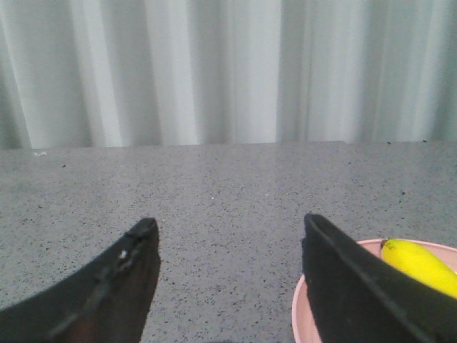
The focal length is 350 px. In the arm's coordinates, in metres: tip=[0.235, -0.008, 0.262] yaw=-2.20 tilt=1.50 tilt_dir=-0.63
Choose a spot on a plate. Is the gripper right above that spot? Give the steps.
Plate: at (300, 314)
Spot straight below the gripper: below the image
Gap right in the image ~ 0.059 m
Gap up in the image ~ 0.102 m
Image right, in the arm's axes = (cos(yaw), sin(yaw)) = (cos(-2.20), sin(-2.20)) = (-0.589, -0.808)
Image up, in the arm's axes = (-sin(yaw), cos(yaw)) = (0.808, -0.589)
Move = gap right * image right + gap up * image up = 0.059 * (-0.589, -0.808) + 0.102 * (0.808, -0.589) = (0.048, -0.108) m
Goal = tip + move = (0.235, -0.008) + (0.048, -0.108) = (0.283, -0.116) m
Distance to move = sqrt(0.048**2 + (-0.108)**2) = 0.118 m
Lined up (within 0.02 m)? 0.118 >= 0.02, so no
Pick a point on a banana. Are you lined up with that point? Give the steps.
Banana: at (421, 265)
Spot straight below the gripper: below the image
Gap right in the image ~ 0.157 m
Gap up in the image ~ 0.126 m
Image right, in the arm's axes = (cos(yaw), sin(yaw)) = (cos(-2.20), sin(-2.20)) = (-0.589, -0.808)
Image up, in the arm's axes = (-sin(yaw), cos(yaw)) = (0.808, -0.589)
Move = gap right * image right + gap up * image up = 0.157 * (-0.589, -0.808) + 0.126 * (0.808, -0.589) = (0.009, -0.201) m
Goal = tip + move = (0.235, -0.008) + (0.009, -0.201) = (0.244, -0.209) m
Distance to move = sqrt(0.009**2 + (-0.201)**2) = 0.201 m
Lined up (within 0.02 m)? 0.201 >= 0.02, so no
